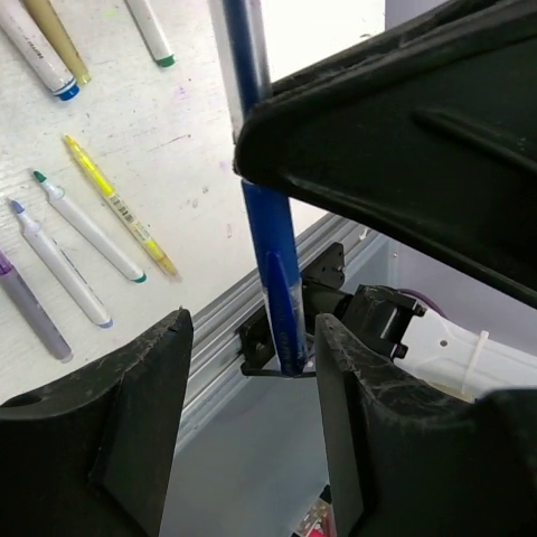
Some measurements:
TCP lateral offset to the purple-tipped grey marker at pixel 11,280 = left 14.7cm
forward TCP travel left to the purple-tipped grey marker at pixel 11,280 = 7.8cm
